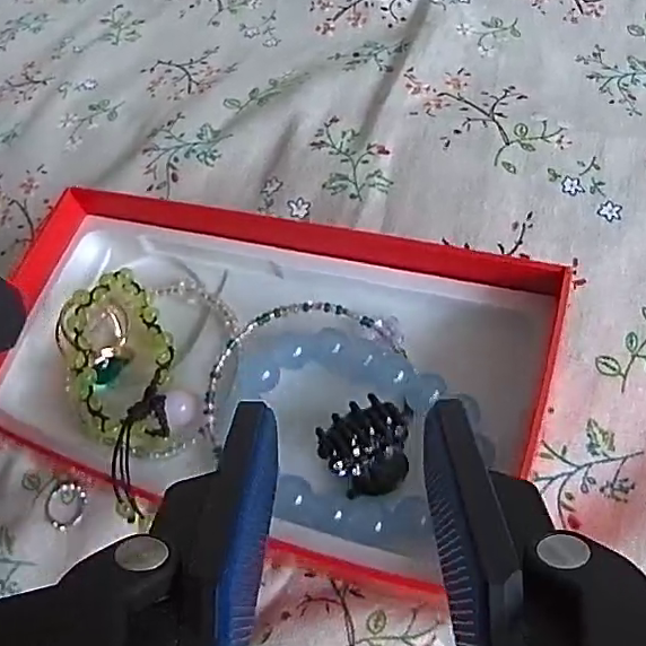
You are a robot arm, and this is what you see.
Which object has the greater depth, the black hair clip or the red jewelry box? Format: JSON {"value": "red jewelry box"}
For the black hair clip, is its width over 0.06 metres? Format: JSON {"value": false}
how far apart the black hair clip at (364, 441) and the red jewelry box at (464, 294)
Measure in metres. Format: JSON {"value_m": 0.053}
